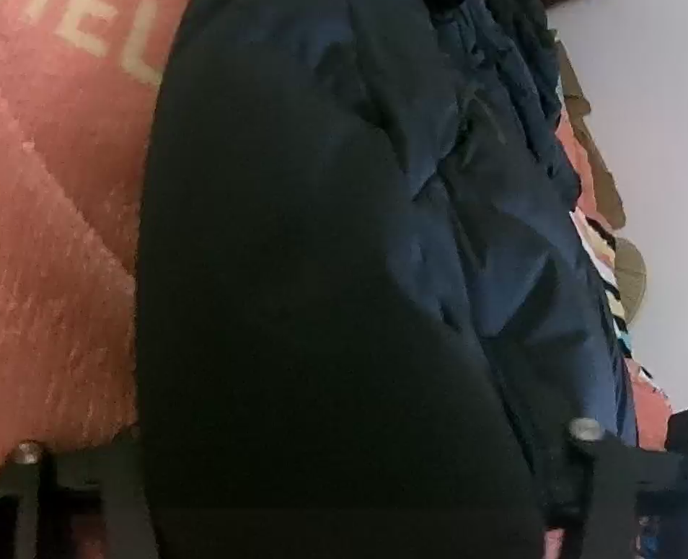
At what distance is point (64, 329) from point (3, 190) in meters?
0.032

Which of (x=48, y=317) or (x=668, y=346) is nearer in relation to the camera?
(x=48, y=317)

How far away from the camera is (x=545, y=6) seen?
5.119ft

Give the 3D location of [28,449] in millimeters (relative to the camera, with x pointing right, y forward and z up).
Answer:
(-58, 62, -33)

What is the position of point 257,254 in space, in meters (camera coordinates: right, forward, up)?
(-0.015, 0.074, 0.004)

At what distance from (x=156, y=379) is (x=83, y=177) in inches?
1.98

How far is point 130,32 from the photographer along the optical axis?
9.5 centimetres

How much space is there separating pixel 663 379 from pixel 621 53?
47.59 inches

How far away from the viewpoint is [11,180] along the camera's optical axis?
0.073 metres

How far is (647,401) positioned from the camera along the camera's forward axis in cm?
63.2

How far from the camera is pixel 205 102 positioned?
8.5 cm

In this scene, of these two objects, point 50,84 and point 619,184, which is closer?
point 50,84

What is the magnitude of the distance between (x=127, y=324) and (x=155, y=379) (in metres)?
0.023

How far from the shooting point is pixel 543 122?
37.7 cm

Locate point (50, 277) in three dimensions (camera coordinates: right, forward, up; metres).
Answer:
(-0.060, 0.077, -0.001)

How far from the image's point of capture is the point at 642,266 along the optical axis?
987mm

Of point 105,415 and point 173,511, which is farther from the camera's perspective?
point 105,415

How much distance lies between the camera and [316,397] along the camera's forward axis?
0.214 ft

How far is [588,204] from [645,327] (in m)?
0.364

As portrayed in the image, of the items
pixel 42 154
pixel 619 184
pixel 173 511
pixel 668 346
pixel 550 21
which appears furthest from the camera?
pixel 550 21

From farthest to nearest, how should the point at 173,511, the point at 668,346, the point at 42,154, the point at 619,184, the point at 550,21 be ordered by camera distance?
the point at 550,21 > the point at 619,184 > the point at 668,346 > the point at 42,154 > the point at 173,511

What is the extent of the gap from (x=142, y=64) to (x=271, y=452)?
9.8cm

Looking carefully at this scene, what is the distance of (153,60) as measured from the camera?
0.330 ft
